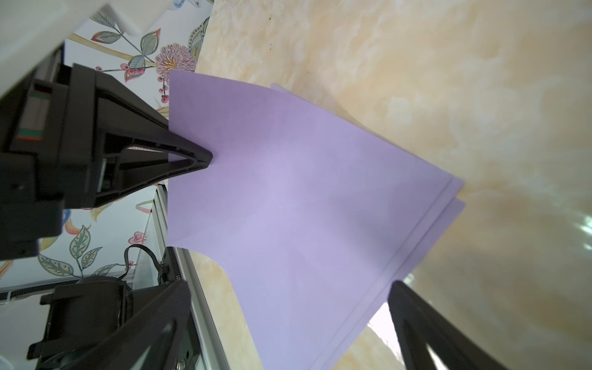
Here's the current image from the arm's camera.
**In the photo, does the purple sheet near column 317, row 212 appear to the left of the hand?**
nope

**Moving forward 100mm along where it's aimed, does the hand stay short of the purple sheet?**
nope

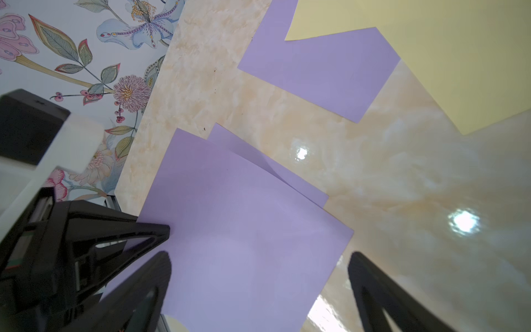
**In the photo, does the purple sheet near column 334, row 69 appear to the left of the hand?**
nope

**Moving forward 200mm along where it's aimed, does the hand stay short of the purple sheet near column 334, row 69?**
nope

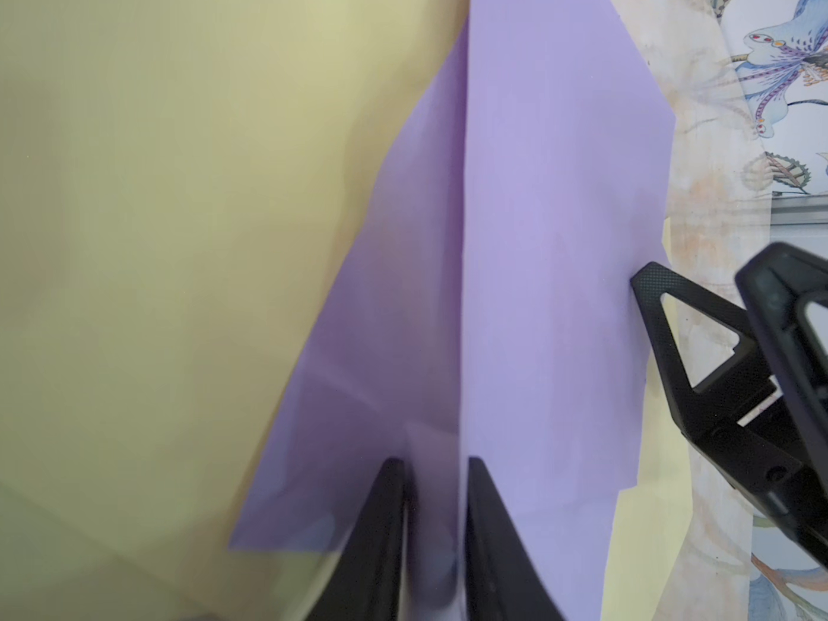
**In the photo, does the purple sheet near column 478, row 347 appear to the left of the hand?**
nope

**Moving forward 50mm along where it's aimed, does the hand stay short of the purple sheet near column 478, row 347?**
nope

